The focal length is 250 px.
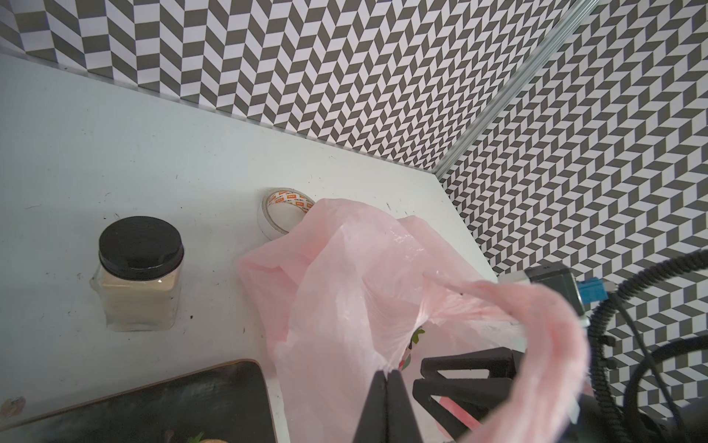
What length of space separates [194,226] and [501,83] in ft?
2.510

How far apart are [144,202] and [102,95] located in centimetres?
16.3

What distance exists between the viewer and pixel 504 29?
54.2 centimetres

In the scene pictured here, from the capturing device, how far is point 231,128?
0.412 m

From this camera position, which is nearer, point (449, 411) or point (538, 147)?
point (449, 411)

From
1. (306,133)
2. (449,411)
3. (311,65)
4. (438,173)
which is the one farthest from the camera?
(438,173)

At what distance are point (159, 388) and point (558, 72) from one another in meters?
0.906

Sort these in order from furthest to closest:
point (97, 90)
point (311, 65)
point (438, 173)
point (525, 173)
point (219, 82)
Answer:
point (438, 173)
point (525, 173)
point (311, 65)
point (219, 82)
point (97, 90)

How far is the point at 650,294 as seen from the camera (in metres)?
0.523

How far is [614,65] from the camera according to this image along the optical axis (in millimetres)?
543

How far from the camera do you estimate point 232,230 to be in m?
0.330

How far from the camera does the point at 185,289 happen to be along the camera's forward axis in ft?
0.860

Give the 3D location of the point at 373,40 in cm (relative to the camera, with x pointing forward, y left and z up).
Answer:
(45.2, 0.6, 34.1)

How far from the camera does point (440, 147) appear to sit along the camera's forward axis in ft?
2.545

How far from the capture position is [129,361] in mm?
211

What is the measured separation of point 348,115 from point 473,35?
0.303 m

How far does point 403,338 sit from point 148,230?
0.192 meters

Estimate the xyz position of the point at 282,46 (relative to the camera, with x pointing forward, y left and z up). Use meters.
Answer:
(0.404, 0.155, 0.295)

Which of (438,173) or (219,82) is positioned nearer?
(219,82)

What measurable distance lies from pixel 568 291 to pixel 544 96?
67.7cm

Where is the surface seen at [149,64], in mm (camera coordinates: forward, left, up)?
(358, 329, 237)

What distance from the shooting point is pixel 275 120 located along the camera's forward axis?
49.5 centimetres

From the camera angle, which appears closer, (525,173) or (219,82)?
(219,82)
